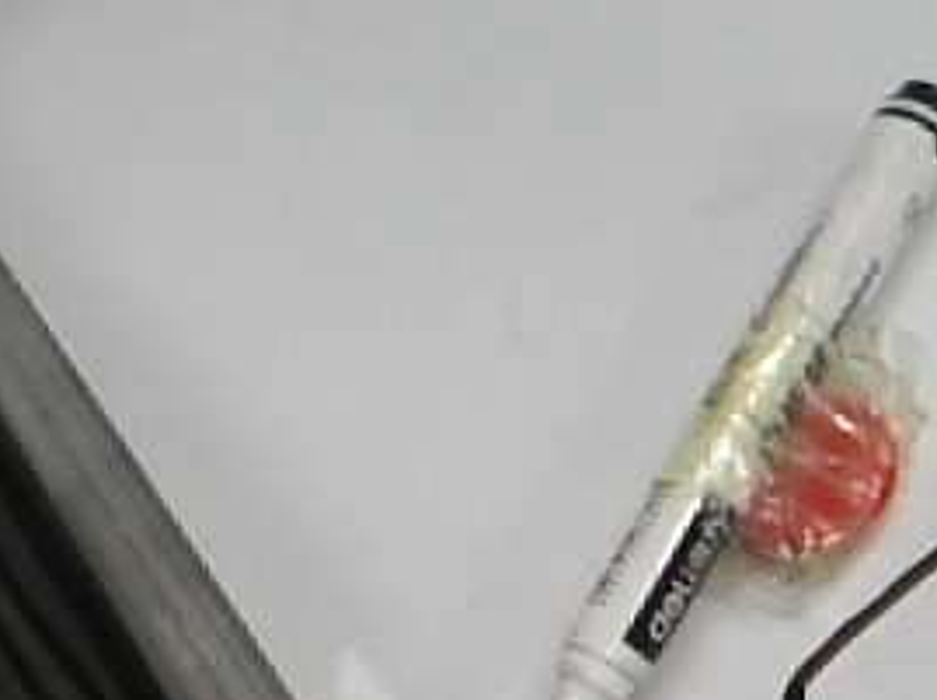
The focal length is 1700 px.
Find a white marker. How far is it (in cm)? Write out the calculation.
Pixel: (646, 593)
Opposite edges: (692, 425), (767, 470)
Span in the image = sqrt((767 - 692)^2 + (470 - 425)^2) = 87 px
Real span ≈ 1.5 cm
Depth = focal length * real span / span in the image = 1700 * 1.5 / 87 = 29.3 cm
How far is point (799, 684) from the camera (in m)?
0.28
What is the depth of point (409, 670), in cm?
30.9
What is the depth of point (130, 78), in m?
0.41
